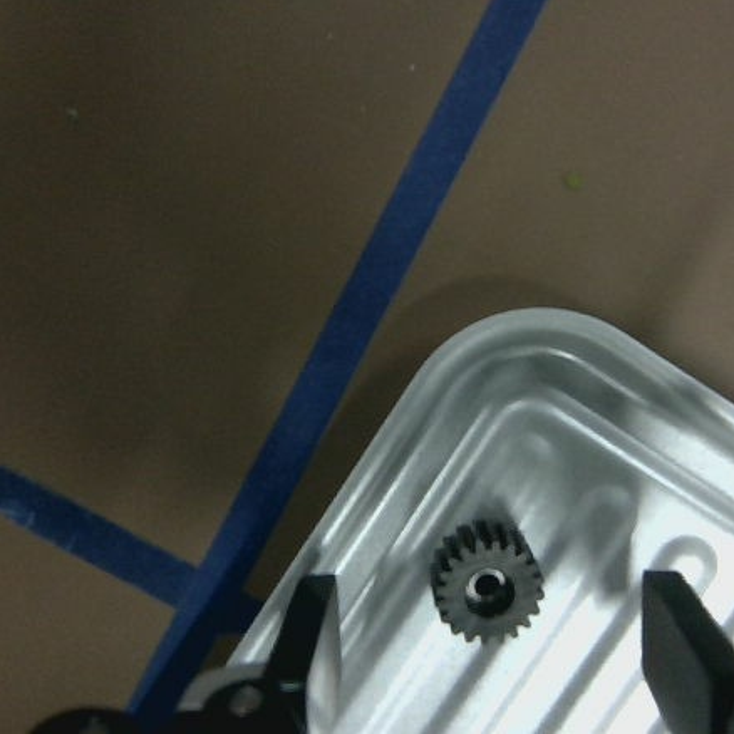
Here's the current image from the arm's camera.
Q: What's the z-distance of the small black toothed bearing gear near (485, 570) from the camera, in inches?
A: 6.5
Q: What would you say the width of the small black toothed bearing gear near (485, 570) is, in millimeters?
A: 22
